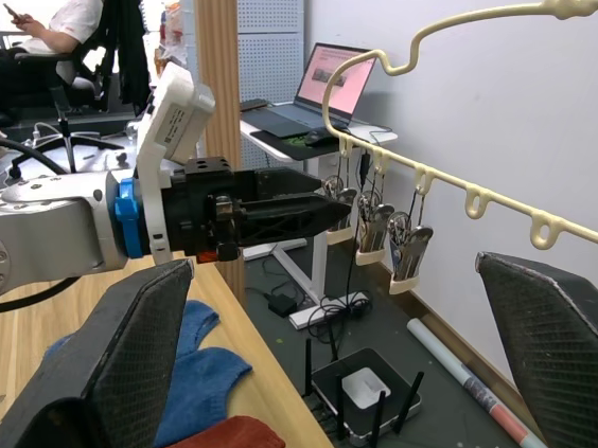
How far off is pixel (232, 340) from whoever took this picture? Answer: The depth is 44.5 cm.
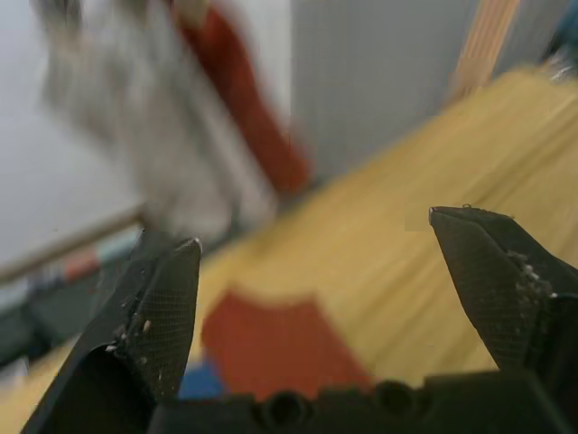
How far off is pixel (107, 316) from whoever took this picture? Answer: The depth is 6.5 cm.
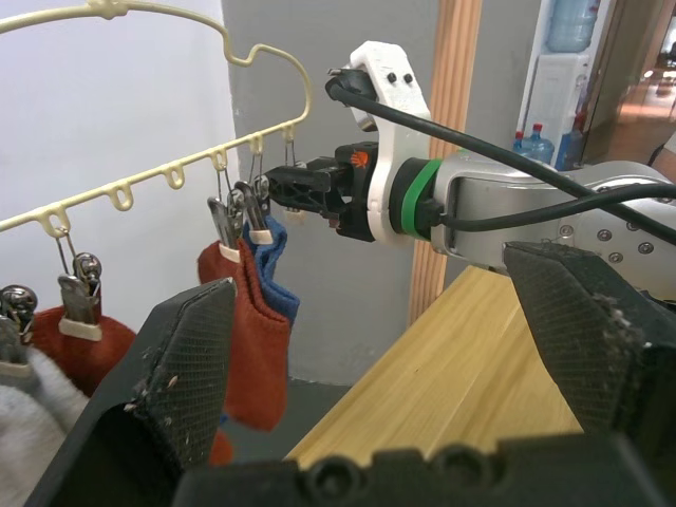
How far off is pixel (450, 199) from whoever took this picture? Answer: The depth is 22.3 cm.
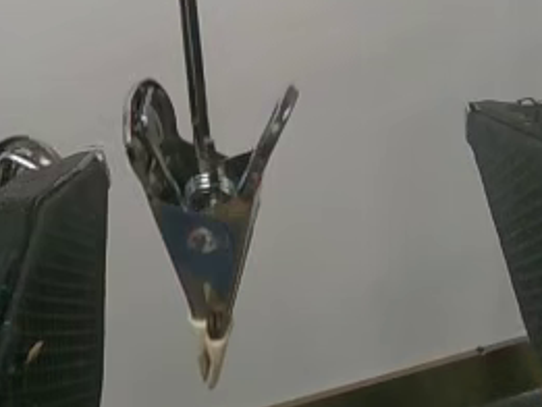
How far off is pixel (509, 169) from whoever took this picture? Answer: The depth is 9.6 cm.
